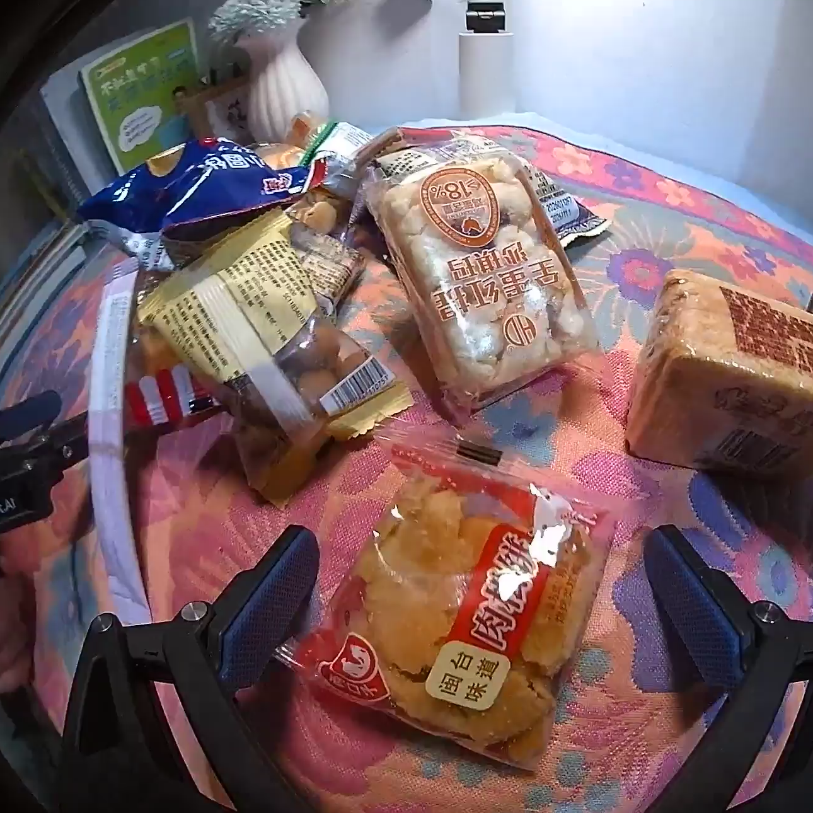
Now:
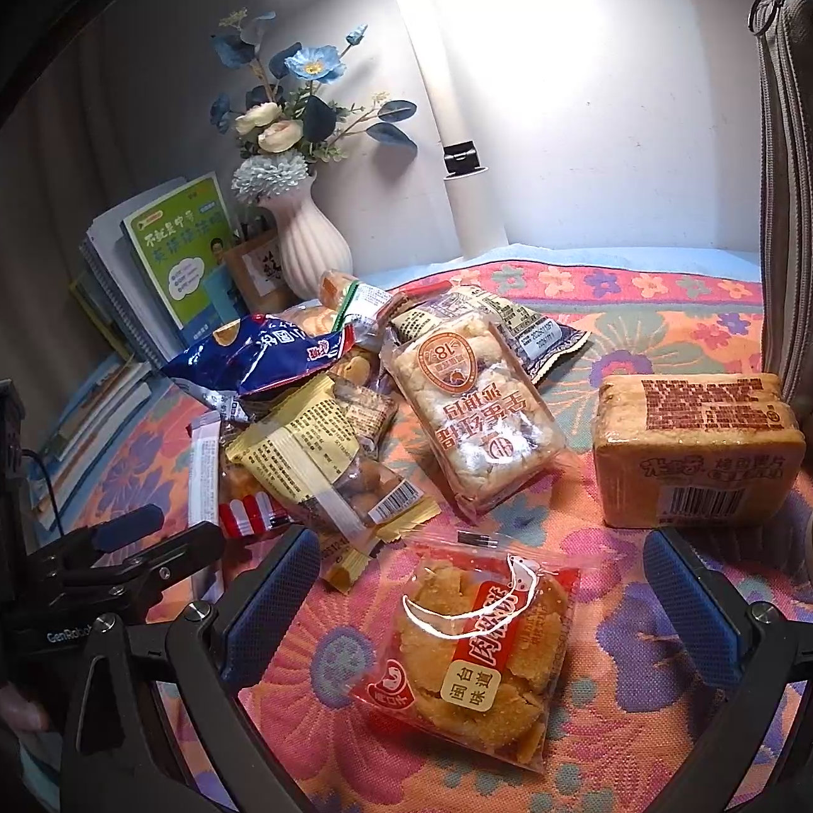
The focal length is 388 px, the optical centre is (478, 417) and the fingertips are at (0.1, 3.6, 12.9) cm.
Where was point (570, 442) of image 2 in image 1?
[600, 339]
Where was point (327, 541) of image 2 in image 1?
[261, 438]
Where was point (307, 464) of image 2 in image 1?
[242, 326]
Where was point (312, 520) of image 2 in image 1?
[241, 407]
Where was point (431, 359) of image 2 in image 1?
[438, 197]
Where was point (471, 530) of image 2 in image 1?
[463, 435]
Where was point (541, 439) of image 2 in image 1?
[570, 328]
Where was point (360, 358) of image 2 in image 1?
[327, 204]
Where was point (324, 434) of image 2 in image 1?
[270, 285]
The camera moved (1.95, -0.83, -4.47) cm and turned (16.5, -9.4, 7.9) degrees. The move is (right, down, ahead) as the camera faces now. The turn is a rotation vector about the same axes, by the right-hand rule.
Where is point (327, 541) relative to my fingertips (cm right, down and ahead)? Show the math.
Match in image 1: (261, 438)
Lens distortion: too large to triangulate
Estimated depth ~ 14.8 cm
Right of the camera ~ -6.3 cm
Down from the camera ~ 5.2 cm
From the fingertips = (right, down, depth) - fingertips = (-6.3, 5.2, 14.8) - (0.1, 3.6, 12.9) = (-6.4, 1.6, 1.9) cm
Between the fingers? no
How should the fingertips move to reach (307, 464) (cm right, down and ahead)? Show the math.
Match in image 1: (242, 326)
Lens distortion: too large to triangulate
Estimated depth ~ 15.4 cm
Right of the camera ~ -7.3 cm
Down from the camera ~ 2.0 cm
From the fingertips = (right, down, depth) - fingertips = (-7.3, 2.0, 15.4) - (0.1, 3.6, 12.9) = (-7.4, -1.6, 2.5) cm
Between the fingers? no
